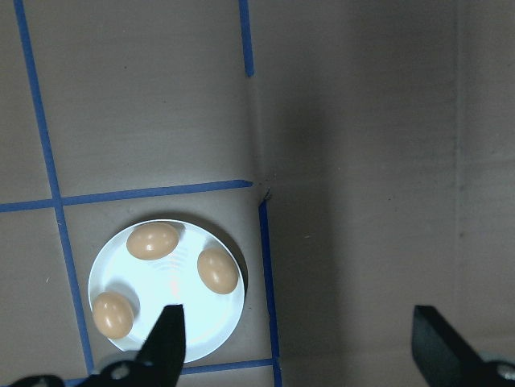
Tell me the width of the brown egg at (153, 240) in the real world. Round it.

0.06 m.

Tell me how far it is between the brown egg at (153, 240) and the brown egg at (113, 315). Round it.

0.10 m.

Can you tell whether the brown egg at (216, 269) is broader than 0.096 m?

Nope.

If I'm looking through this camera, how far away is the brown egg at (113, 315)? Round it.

0.42 m.

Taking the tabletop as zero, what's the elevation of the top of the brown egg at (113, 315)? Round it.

0.04 m.

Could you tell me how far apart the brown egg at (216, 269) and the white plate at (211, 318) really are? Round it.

0.08 m.

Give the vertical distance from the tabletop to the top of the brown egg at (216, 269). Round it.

0.04 m.

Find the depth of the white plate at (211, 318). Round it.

0.46 m.

